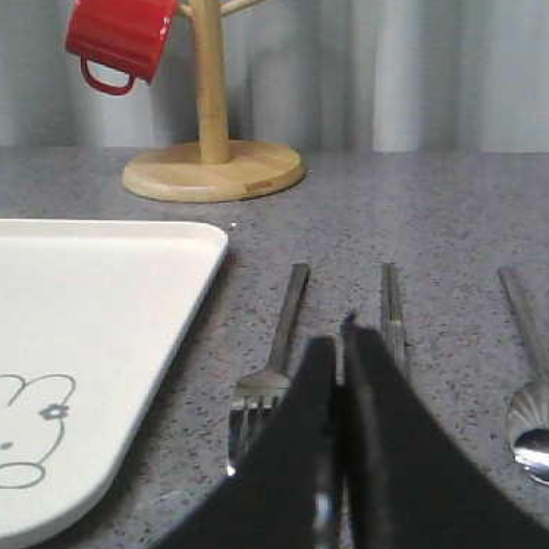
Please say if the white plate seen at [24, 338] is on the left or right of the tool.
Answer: Left, that's it.
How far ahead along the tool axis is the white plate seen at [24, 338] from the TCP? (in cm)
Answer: Roughly 20.8 cm ahead of the tips.
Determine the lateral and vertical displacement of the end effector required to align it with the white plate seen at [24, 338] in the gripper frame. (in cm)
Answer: Move 15.5 cm left and 12.2 cm down.
